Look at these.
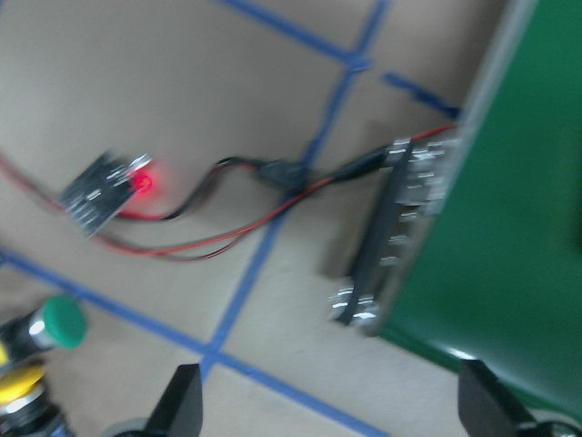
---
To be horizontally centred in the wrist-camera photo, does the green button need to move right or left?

right

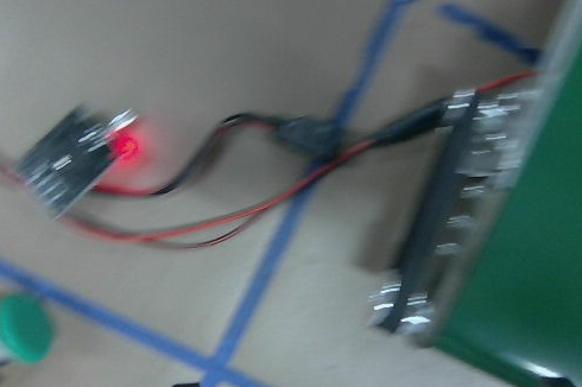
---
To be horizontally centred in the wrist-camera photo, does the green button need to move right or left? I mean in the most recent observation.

right

